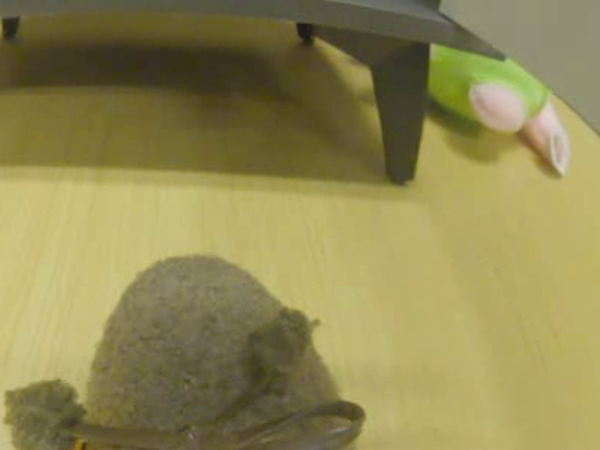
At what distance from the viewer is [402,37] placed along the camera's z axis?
0.771 ft

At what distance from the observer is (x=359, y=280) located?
0.25 m

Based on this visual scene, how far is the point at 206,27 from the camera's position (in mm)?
522

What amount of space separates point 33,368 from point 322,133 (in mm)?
278

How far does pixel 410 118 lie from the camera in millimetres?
291

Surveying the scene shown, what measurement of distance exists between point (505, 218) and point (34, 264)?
0.31 m

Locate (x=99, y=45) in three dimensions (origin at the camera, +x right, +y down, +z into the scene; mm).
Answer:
(-187, -217, 441)

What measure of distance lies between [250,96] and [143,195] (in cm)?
17.4

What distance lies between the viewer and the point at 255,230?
0.26m

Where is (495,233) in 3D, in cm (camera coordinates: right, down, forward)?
(13.6, 0.3, 31.3)

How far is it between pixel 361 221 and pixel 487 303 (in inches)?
3.61

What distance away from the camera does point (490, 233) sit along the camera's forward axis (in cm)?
31.2

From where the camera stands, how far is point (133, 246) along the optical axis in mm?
231

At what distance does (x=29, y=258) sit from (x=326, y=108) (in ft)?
0.92

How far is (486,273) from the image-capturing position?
10.93 inches

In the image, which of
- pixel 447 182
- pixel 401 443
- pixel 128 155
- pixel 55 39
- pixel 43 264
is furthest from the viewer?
pixel 55 39

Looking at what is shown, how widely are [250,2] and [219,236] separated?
136mm

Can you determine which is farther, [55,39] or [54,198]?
[55,39]

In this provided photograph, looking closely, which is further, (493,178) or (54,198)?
(493,178)

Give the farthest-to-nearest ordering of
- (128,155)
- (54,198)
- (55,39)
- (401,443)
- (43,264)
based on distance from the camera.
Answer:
(55,39)
(128,155)
(54,198)
(43,264)
(401,443)

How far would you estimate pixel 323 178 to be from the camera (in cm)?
31.7

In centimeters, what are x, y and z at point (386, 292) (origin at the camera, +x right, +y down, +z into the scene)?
(4.5, 3.7, 24.5)

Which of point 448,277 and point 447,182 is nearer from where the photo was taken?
point 448,277
